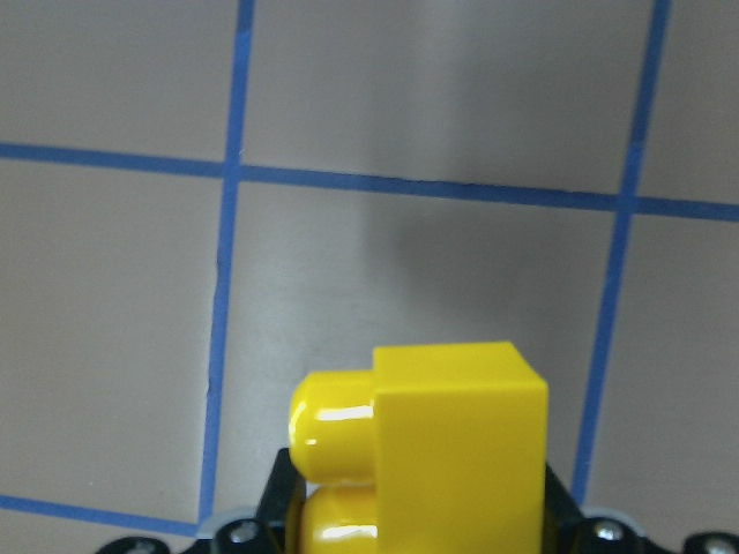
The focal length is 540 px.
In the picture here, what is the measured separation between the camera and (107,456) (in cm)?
35.9

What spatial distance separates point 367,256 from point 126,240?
0.505 ft

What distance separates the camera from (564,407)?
332 millimetres

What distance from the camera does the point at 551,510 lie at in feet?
0.395

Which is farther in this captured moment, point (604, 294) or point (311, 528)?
point (604, 294)

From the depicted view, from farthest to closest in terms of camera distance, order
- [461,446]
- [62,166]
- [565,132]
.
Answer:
[62,166]
[565,132]
[461,446]

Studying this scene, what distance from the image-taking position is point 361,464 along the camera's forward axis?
0.452 ft

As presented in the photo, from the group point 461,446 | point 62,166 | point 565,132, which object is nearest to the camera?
point 461,446

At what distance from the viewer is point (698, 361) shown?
0.323 m

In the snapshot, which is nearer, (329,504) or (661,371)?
(329,504)

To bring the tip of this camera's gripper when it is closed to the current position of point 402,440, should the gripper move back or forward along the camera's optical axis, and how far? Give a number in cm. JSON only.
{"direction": "back", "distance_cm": 3.1}

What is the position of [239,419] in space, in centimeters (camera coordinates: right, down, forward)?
(-8.6, 9.1, 34.9)

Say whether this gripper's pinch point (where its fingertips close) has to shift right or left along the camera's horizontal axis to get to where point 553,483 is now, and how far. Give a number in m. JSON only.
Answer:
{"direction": "right", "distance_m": 0.032}

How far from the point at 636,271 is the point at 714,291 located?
4.7 cm

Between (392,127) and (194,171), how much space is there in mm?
124

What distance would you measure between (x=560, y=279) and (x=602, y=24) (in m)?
0.148

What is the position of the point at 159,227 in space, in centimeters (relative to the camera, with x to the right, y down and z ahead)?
(-13.4, -3.2, 33.7)

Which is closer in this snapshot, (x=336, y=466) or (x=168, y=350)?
(x=336, y=466)

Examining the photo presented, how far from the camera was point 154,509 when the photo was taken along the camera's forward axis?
361mm

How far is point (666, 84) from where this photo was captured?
1.004ft

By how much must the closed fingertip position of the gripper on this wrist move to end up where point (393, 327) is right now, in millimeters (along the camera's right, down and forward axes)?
(0, -27, 174)

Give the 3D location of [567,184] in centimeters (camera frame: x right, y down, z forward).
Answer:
(11.5, -5.6, 31.7)

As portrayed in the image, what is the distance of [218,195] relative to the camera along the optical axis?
1.089ft

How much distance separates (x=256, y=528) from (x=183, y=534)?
0.297 meters

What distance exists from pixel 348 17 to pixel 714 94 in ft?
0.706

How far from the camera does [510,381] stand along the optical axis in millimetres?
126

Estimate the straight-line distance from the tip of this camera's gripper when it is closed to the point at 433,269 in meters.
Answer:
0.181
